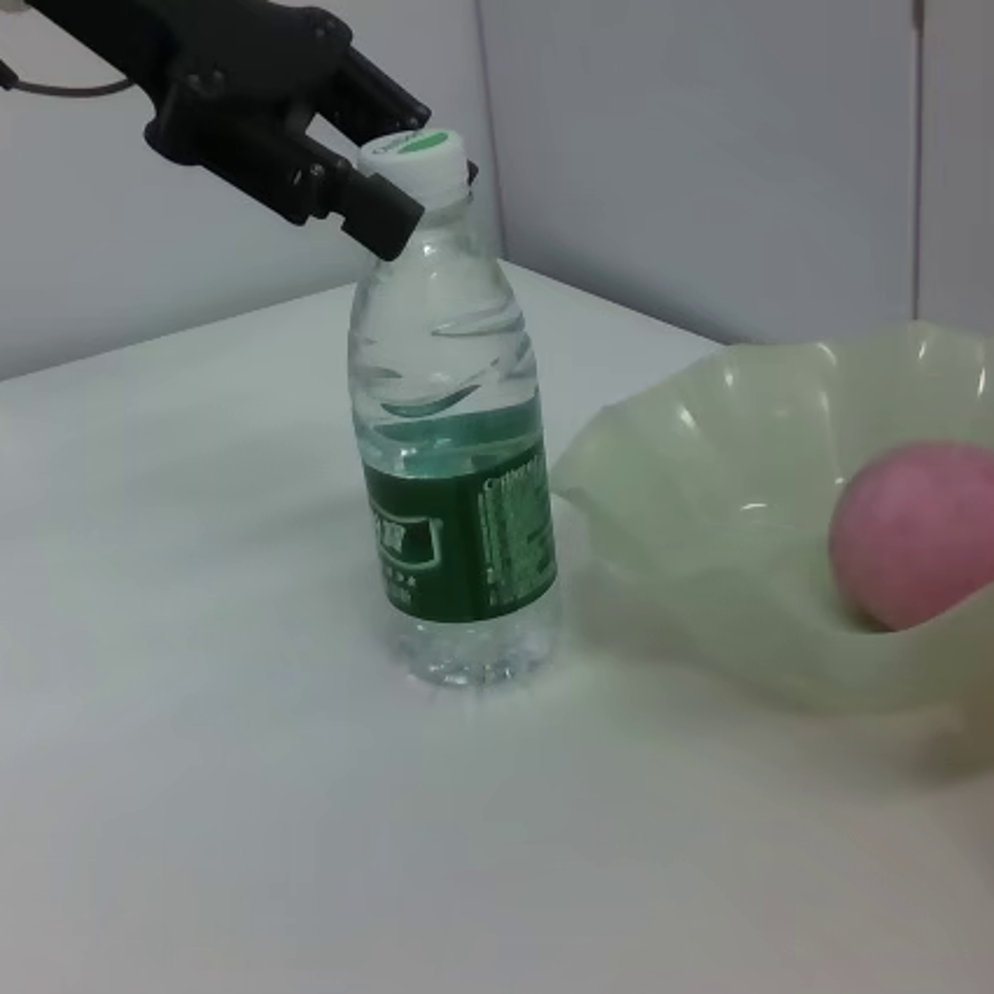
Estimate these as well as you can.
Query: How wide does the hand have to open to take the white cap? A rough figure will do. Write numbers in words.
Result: Twenty millimetres.
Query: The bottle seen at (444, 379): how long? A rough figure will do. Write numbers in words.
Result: One hundred eighty-three millimetres.
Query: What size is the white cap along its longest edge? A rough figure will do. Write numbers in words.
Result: Thirty-one millimetres.
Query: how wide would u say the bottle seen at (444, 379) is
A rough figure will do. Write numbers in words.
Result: Fifty-seven millimetres.
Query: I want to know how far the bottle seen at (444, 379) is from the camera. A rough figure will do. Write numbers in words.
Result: Four hundred twenty-nine millimetres.
